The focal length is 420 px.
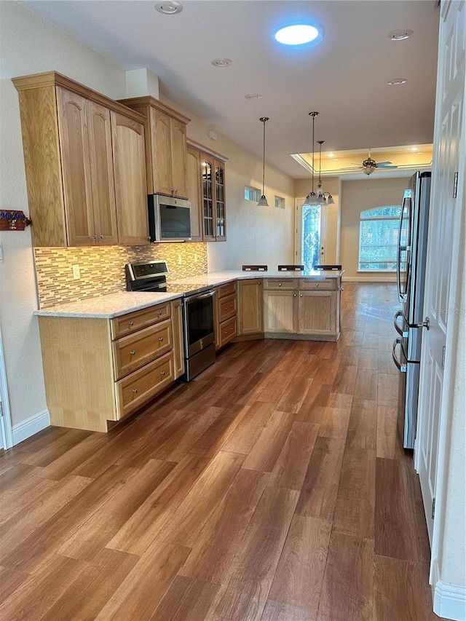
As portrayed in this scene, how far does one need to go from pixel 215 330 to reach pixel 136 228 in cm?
159

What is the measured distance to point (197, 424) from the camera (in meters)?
3.16

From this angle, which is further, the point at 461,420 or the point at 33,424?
the point at 33,424

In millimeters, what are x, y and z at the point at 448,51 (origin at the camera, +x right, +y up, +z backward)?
(1008, 1214, -1962)

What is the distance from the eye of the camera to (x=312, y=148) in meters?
6.86

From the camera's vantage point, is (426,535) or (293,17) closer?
(426,535)

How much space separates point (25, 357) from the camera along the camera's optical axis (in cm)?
296

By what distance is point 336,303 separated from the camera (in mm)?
5348

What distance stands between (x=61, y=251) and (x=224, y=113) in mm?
2902

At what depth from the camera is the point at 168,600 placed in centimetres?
162

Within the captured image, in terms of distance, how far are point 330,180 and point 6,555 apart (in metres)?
10.7

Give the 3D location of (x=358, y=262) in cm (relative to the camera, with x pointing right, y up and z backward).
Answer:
(363, 139, -1212)

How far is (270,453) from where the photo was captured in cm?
272

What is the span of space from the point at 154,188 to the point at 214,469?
2475 millimetres

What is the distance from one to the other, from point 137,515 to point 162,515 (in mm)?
125

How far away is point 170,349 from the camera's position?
3.69 metres

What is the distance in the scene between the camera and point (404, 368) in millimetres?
2754

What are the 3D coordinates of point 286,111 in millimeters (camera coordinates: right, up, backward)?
(635, 2367, -4969)

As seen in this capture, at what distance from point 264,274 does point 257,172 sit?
9.70 ft

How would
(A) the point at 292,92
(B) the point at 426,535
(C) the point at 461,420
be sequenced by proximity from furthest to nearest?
(A) the point at 292,92
(B) the point at 426,535
(C) the point at 461,420

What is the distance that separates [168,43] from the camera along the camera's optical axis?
324cm

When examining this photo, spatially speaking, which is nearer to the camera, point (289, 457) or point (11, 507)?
point (11, 507)

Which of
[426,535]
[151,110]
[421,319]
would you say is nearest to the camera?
[426,535]
